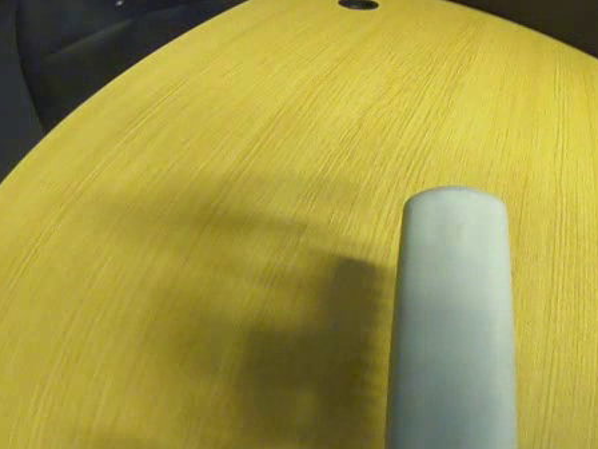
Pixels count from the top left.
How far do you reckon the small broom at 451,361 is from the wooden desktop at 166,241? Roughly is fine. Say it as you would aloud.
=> seven inches
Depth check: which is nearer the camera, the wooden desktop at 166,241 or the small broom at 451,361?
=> the small broom
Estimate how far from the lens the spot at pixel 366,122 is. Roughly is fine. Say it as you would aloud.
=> twelve inches
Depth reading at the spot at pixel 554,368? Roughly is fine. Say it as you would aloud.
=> eight inches
